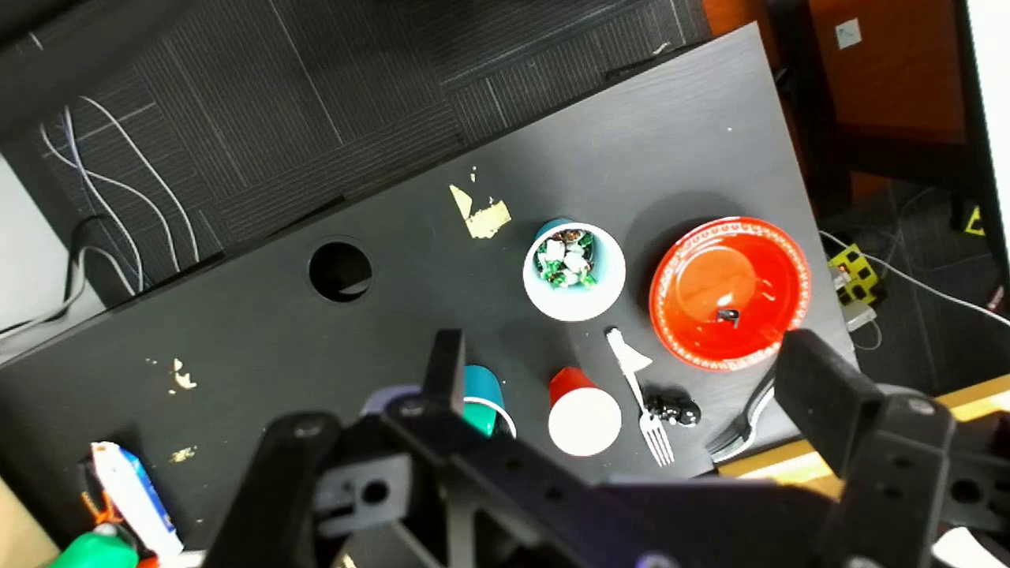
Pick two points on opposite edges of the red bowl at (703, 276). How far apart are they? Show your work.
Real size ~ 18.1 cm
Edges: (671, 353), (786, 234)
Size in the image = sqrt((786 - 671)**2 + (353 - 234)**2) = 165 px
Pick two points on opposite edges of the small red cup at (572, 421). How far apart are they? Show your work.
Real size ~ 7.5 cm
Edges: (554, 443), (601, 389)
Size in the image = sqrt((601 - 554)**2 + (443 - 389)**2) = 72 px
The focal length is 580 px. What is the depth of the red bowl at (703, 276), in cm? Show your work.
Depth = focal length * real size / size in the image = 580 * 18.1 / 165 = 63.6 cm
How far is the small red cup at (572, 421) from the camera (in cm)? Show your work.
Depth = focal length * real size / size in the image = 580 * 7.5 / 72 = 60.4 cm
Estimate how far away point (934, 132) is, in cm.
99.5
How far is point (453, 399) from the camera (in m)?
0.127
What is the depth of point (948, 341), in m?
1.565
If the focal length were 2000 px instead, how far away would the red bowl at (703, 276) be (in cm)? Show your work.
Depth = focal length * real size / size in the image = 2000 * 18.1 / 165 = 219.4 cm
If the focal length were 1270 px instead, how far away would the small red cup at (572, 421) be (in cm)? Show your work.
Depth = focal length * real size / size in the image = 1270 * 7.5 / 72 = 132.3 cm
